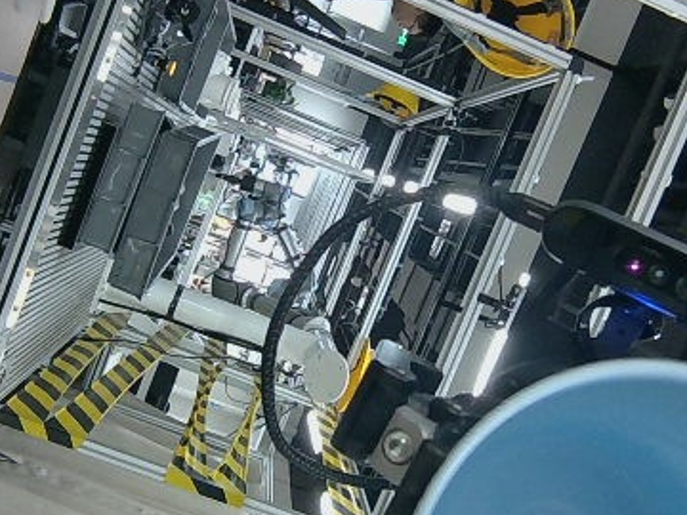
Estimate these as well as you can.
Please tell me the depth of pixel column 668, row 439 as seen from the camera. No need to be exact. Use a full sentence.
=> Pixel column 668, row 439 lies at roughly 0.17 m from the camera.
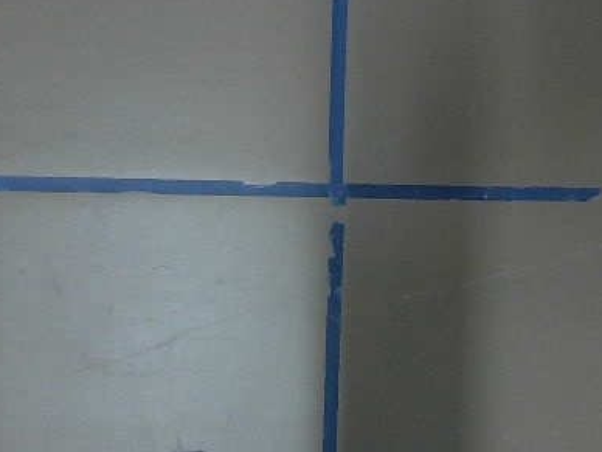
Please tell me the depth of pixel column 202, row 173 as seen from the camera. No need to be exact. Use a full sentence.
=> Pixel column 202, row 173 lies at roughly 0.49 m from the camera.
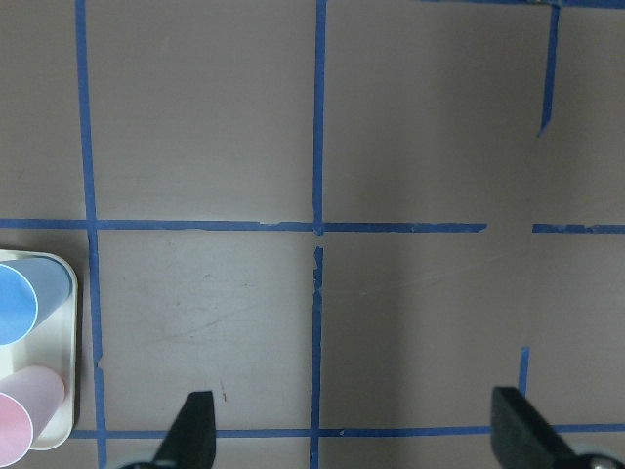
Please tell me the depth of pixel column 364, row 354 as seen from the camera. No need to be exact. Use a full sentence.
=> Pixel column 364, row 354 lies at roughly 0.51 m from the camera.
